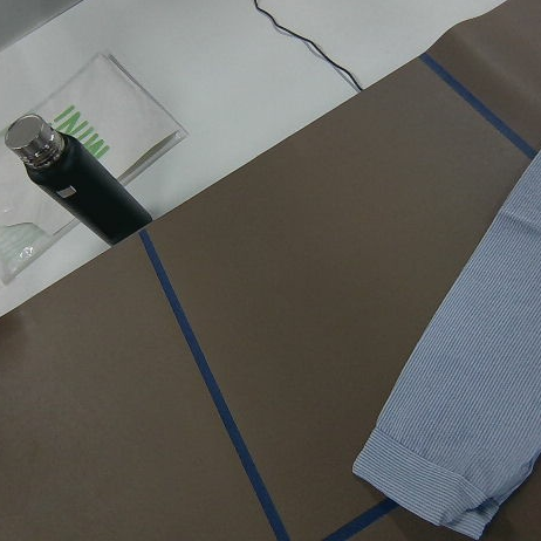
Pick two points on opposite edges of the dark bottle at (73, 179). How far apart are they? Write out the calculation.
Real span ≈ 7.0 cm
Opposite edges: (55, 198), (95, 158)
Span in pixels = √((95 − 55)² + (198 − 158)²) = 57 px
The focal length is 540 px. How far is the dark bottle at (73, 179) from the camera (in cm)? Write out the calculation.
Distance = focal length × real span ÷ span in pixels = 540 × 7.0 ÷ 57 = 66.3 cm
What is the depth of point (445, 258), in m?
0.537
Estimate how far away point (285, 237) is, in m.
0.595
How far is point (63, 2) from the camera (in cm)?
107.7
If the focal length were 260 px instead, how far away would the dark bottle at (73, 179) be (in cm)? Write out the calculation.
Distance = focal length × real span ÷ span in pixels = 260 × 7.0 ÷ 57 = 31.9 cm
